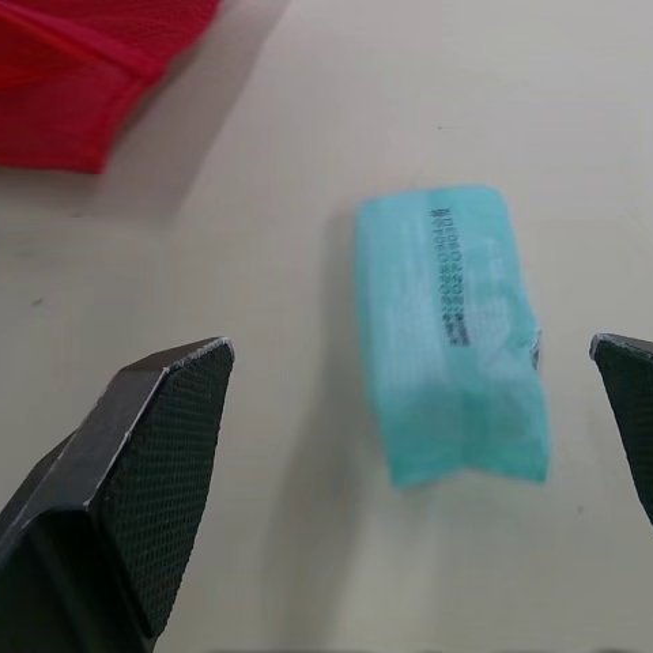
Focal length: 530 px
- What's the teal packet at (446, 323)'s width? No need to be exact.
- approximately 5 centimetres
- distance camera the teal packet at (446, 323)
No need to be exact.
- approximately 14 centimetres
